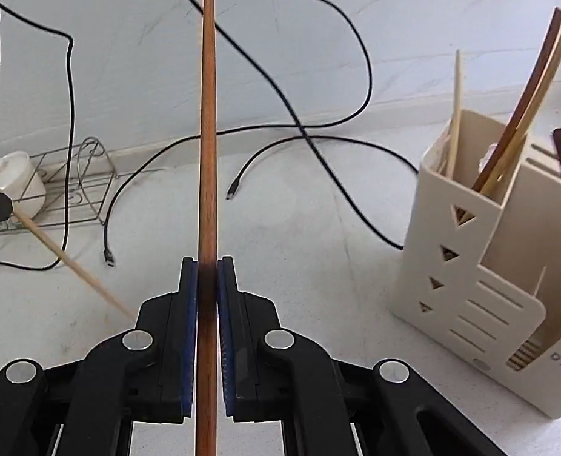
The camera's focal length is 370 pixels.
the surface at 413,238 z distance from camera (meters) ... 0.240
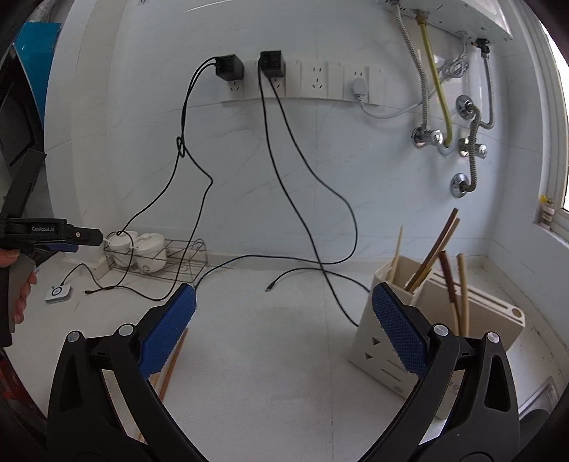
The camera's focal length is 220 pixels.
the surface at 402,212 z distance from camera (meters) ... 0.459
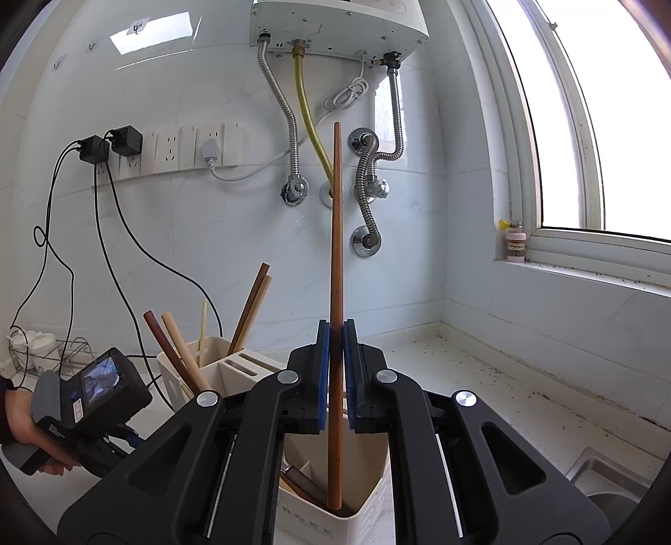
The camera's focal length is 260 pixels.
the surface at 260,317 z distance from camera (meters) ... 0.477
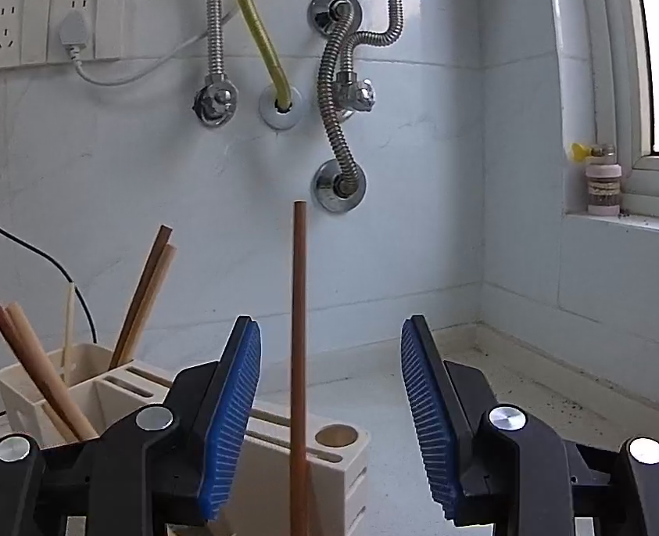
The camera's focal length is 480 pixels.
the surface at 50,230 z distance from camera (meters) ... 0.455
